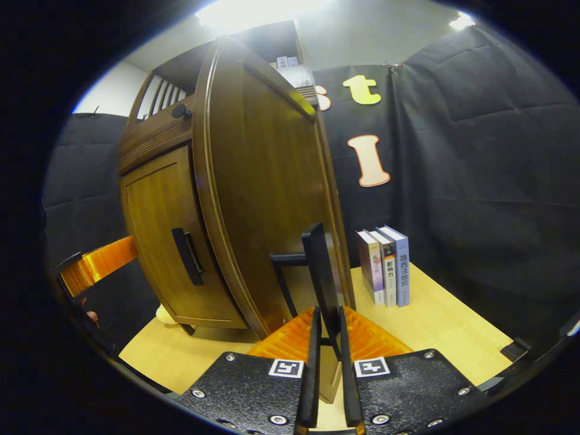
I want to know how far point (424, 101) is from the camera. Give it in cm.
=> Estimated at 60.5 centimetres.
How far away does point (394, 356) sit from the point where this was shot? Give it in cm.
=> 5.4 centimetres from the camera.
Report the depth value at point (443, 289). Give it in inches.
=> About 17.7 inches.
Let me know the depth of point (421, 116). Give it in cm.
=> Roughly 66.2 centimetres.
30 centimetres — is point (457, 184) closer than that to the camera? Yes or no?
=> no
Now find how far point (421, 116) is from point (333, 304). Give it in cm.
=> My estimate is 102.2 centimetres.
